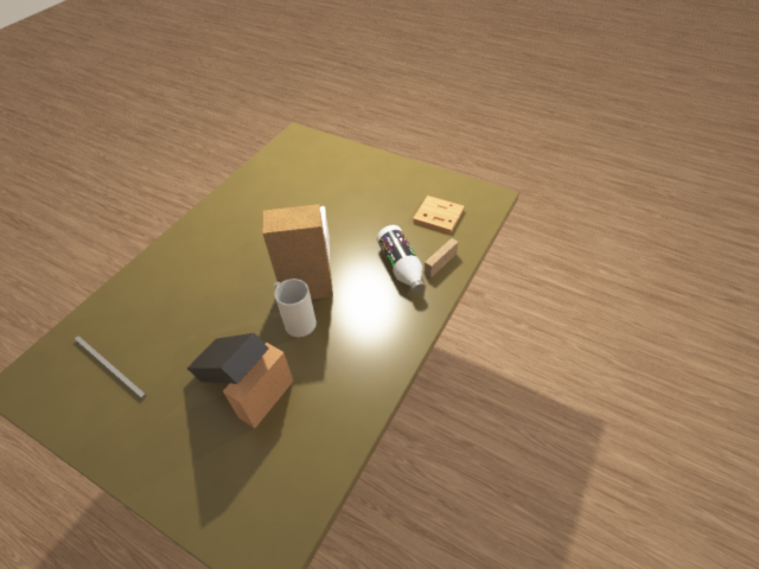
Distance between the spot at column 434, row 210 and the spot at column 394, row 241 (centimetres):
19cm
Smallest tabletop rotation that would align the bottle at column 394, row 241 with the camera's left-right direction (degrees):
69°
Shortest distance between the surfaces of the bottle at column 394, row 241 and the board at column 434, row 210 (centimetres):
7cm
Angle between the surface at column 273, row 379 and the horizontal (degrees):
90°
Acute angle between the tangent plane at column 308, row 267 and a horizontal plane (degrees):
90°
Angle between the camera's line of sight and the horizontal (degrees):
51°
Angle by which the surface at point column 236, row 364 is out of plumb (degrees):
44°
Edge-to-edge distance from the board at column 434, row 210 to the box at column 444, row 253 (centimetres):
5cm
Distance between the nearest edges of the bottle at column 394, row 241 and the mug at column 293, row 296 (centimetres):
20cm
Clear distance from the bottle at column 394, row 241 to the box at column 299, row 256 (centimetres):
13cm
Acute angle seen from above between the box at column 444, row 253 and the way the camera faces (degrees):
44°
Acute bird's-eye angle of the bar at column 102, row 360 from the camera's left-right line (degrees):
37°
